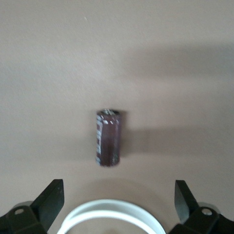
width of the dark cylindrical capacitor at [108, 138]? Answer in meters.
I'd estimate 0.026 meters.
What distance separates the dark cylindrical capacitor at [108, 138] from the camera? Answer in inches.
8.3 inches, roughly.
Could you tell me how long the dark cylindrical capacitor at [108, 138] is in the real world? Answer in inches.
It's about 2.6 inches long.
